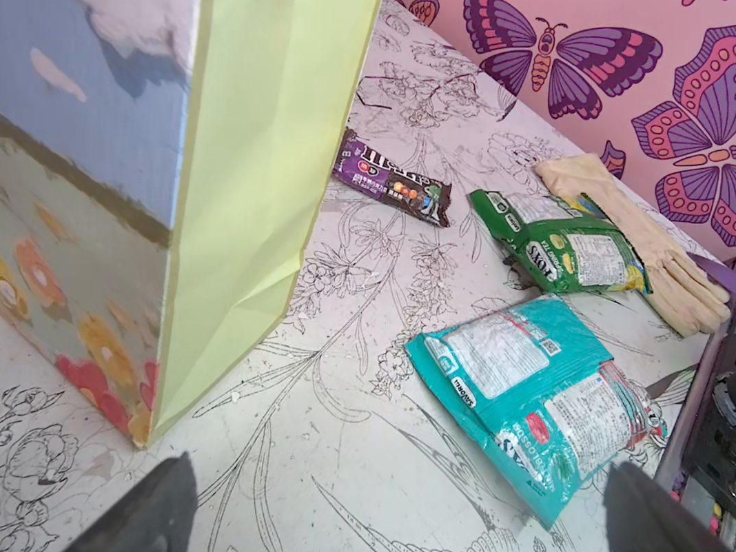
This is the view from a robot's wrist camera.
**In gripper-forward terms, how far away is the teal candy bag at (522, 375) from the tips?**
17.6 cm

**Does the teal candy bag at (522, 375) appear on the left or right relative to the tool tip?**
right

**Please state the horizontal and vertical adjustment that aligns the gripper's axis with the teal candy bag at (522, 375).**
right by 8.2 cm / down by 14.1 cm

